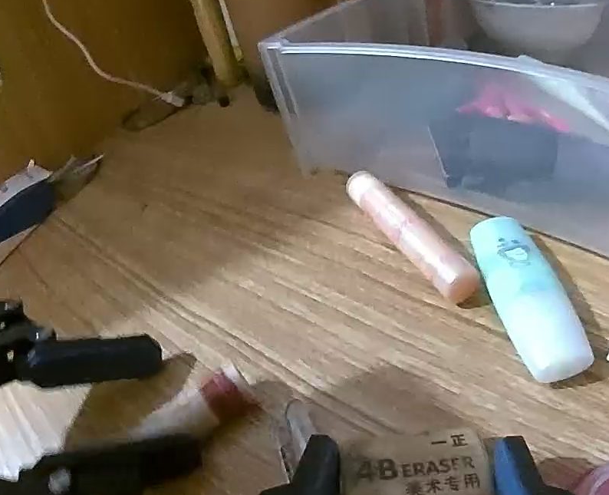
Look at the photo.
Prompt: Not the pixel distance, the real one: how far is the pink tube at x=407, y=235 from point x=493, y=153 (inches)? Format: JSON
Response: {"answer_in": 1.8}

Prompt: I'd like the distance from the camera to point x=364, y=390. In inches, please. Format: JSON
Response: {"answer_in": 5.8}

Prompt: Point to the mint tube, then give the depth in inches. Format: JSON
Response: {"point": [530, 301], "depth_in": 5.4}

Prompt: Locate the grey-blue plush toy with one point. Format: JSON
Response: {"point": null}

